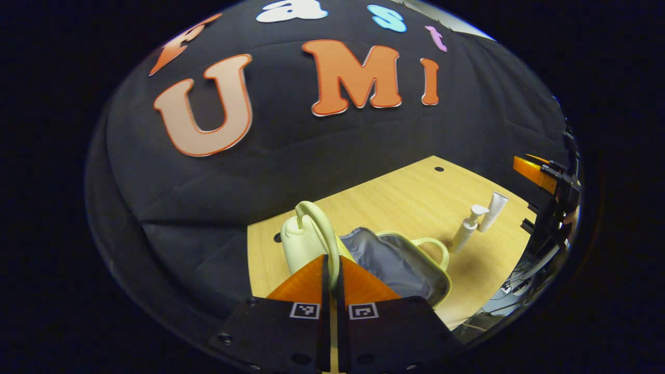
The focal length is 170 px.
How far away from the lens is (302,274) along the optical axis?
0.348ft

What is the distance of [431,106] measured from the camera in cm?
49.1

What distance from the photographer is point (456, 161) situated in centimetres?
69.6

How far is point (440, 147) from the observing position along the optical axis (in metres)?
0.632

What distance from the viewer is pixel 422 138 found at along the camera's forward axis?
58.8 centimetres

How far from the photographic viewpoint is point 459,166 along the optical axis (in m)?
0.604

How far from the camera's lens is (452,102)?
1.562 feet

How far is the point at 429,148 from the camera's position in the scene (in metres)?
0.629

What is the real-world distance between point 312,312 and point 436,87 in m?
0.770

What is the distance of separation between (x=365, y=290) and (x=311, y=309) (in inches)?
1.58

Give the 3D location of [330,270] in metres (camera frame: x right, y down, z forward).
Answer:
(-0.001, 0.070, 0.115)

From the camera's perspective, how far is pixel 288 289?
3.33 inches

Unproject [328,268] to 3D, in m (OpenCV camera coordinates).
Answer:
(-0.002, 0.069, 0.117)

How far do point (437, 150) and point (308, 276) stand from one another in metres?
0.792

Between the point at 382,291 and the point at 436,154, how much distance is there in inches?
30.73

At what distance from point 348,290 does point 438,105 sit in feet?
2.452

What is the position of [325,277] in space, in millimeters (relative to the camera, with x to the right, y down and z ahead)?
(-4, 70, 103)
